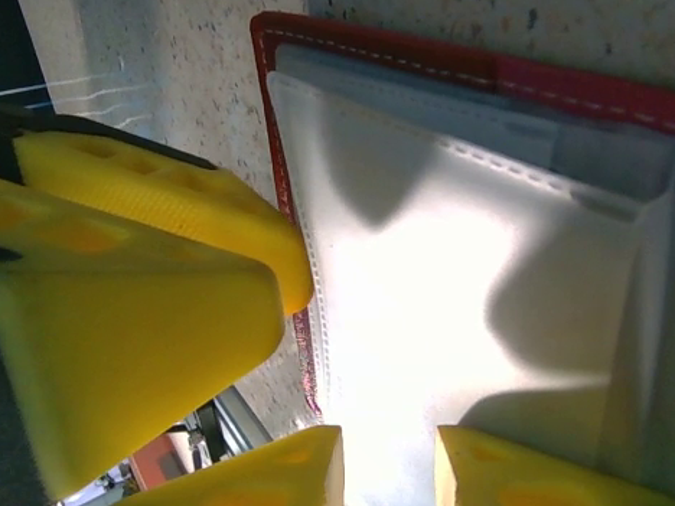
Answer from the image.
Looking at this photo, is the point at <319, 209> or the point at <483, 166> farther from where the picture was taken?
=> The point at <319, 209>.
Camera distance of the grey strip at <610, 157>?
=> 0.057 metres.
What is the true 3D distance from the card holder at <594, 107> to the grey strip at <610, 157>?
=> 0.006 metres.
So how far away from us is the card holder at <594, 107> in this picture?
=> 0.058 metres.
The point at <319, 209> is how far from the point at <300, 498>?
=> 0.056 metres.
please estimate depth for the point at <661, 405>
=> 0.063 metres.
